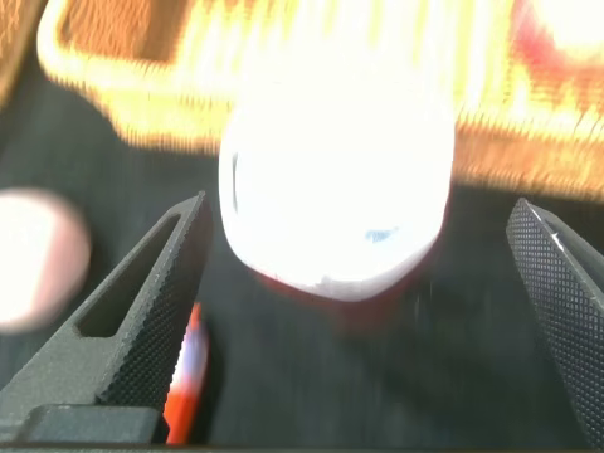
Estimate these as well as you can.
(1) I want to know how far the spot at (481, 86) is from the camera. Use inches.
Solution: Looks like 9.5 inches.
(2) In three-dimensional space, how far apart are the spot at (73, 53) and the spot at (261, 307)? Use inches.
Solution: It's about 6.7 inches.
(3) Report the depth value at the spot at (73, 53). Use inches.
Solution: The spot at (73, 53) sits about 8.9 inches away.
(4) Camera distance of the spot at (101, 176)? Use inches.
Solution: Close to 10.6 inches.
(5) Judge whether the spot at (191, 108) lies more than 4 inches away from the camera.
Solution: yes
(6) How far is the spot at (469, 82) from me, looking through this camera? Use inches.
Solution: Estimated at 9.6 inches.
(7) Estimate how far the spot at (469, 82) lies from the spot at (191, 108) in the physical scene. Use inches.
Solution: It's about 6.5 inches.
